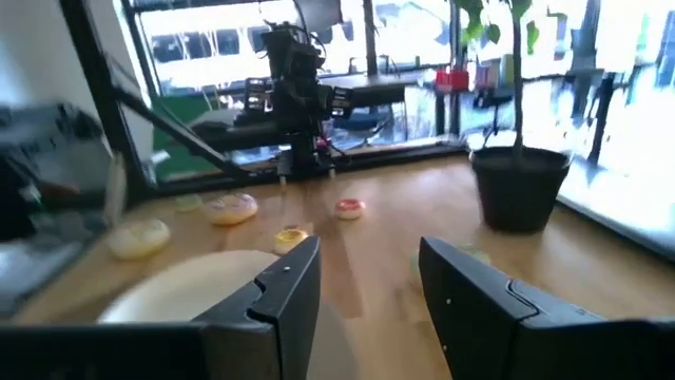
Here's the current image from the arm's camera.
Query: Which has more distance from the camera: the spot at pixel <285, 331> or the spot at pixel <631, 74>?
Result: The spot at pixel <631, 74>
Query: what is distance of the spot at pixel <354, 254> to the camera
Result: Roughly 17.4 inches
Query: is the spot at pixel <496, 147> nearer to camera compared to the spot at pixel <650, 245>
Result: No
Query: Please estimate how far the spot at pixel <496, 147> lies from the spot at pixel <650, 245>.
Result: Roughly 8.2 inches
Query: What's the depth of the spot at pixel <98, 210> in this frame?
Result: Roughly 27.5 inches
Query: What distance is the spot at pixel <516, 116> from the camera at?
Result: Roughly 16.7 inches
